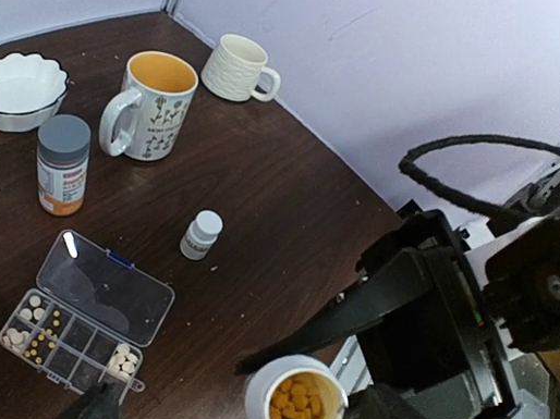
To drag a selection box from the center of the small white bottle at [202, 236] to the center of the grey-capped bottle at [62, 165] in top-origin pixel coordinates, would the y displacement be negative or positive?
Negative.
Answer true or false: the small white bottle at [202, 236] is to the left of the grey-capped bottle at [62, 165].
False.
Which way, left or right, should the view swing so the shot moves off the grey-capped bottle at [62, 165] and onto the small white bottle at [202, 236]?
Right.
